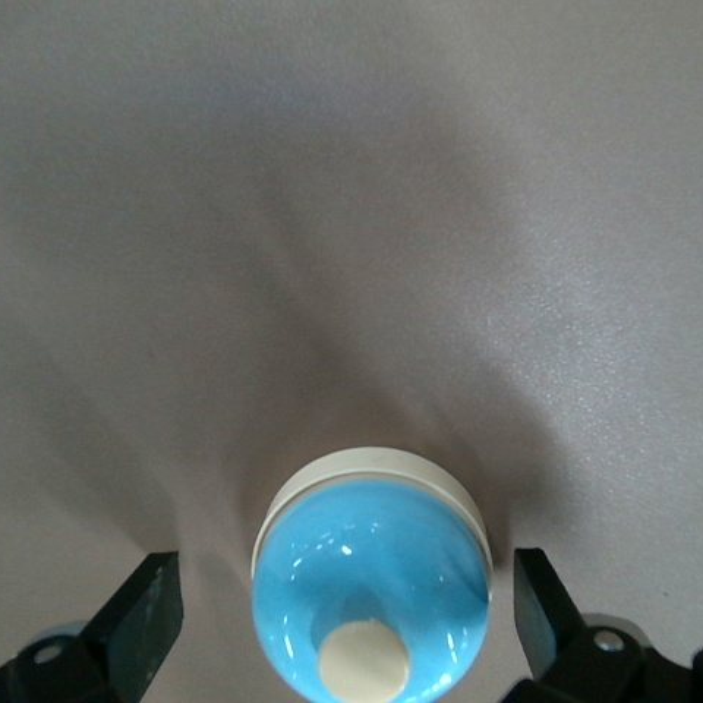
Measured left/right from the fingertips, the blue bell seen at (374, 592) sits 0.8 cm to the right.
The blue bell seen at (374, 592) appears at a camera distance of 12.2 cm.
